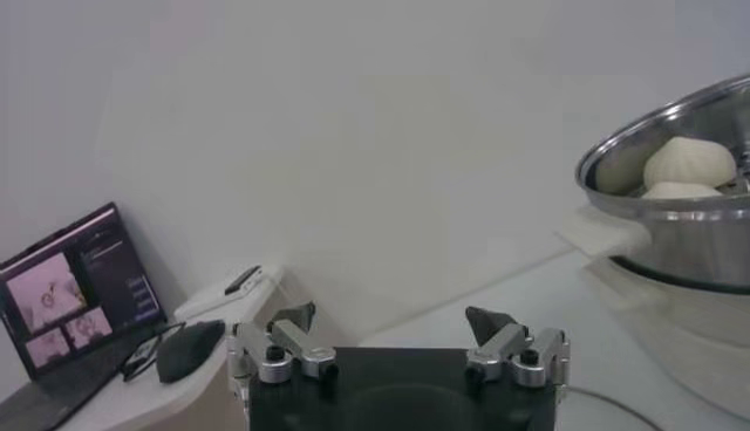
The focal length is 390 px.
<question>What's the grasp width for the handle at (x=605, y=235) (inches)? Tell me briefly.</question>
<answer>2.6 in or so.</answer>
<question>How far does the camera sit from the laptop (inches)? Tell me briefly.</question>
<answer>It's about 29.6 in away.</answer>
<question>distance from the handle at (x=605, y=235) to the laptop at (x=82, y=310) (inches)? Tell me briefly.</question>
<answer>It's about 35.4 in.</answer>
